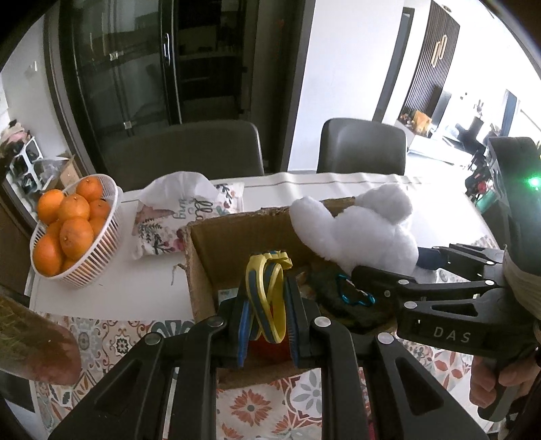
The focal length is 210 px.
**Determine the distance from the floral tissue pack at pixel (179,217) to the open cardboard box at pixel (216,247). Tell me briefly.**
Around 4.8 in.

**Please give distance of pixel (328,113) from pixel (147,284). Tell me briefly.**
53.8 in or so.

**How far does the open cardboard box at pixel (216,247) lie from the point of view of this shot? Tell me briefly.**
It's roughly 8.9 in from the lens.

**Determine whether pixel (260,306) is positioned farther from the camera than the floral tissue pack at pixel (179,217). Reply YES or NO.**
NO

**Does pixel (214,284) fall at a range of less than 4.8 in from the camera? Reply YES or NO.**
NO

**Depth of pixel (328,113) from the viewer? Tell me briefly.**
46.3 in or so.

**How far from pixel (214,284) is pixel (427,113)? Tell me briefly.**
Somewhere around 130.2 in.

